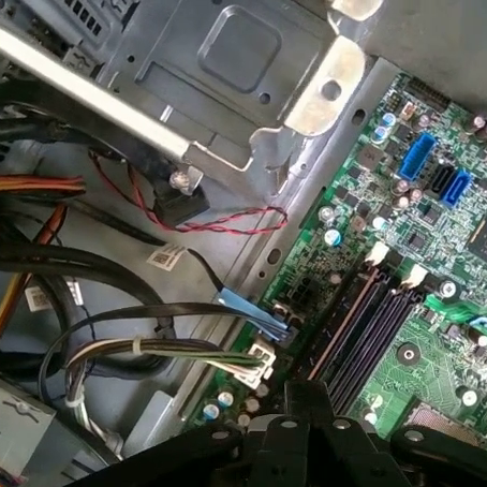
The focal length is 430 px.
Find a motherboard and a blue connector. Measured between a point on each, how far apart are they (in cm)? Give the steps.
Motherboard: pixel (443, 289), depth: about 21.2 cm
Blue connector: pixel (417, 156), depth: about 20.6 cm
Gap across the image: about 6.7 cm
Depth gap = 21.2 - 20.6 = 0.6 cm
Distance = sqrt(gap across the image^2 + depth gap^2) = sqrt(6.7^2 + 0.6^2) = 6.7 cm
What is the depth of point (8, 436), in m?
0.176
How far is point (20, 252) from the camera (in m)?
0.156
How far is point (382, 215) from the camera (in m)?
0.210
